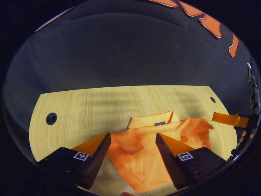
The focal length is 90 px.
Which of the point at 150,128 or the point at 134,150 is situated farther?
the point at 150,128

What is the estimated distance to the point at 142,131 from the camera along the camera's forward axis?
8.32 inches

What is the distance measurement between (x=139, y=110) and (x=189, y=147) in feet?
0.67

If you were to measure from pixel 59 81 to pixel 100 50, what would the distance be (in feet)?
0.72

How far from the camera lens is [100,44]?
0.20 meters

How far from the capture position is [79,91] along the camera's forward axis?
0.31 metres

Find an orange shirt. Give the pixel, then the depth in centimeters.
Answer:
(138, 160), 15.6 centimeters

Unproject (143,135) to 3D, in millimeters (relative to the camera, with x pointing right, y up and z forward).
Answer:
(32, -109, 205)

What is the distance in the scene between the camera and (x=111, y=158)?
0.508 feet

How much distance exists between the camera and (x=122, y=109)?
0.27 meters

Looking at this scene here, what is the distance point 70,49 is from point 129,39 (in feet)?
0.60

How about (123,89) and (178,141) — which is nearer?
(178,141)

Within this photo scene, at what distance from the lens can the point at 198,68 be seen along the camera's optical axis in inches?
12.47

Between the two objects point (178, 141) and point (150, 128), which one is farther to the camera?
point (150, 128)

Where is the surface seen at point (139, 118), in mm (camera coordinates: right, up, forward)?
(25, -67, 241)

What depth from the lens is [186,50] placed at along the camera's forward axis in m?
0.24

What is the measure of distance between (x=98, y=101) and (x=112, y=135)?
141 millimetres

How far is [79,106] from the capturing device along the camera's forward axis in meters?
0.26
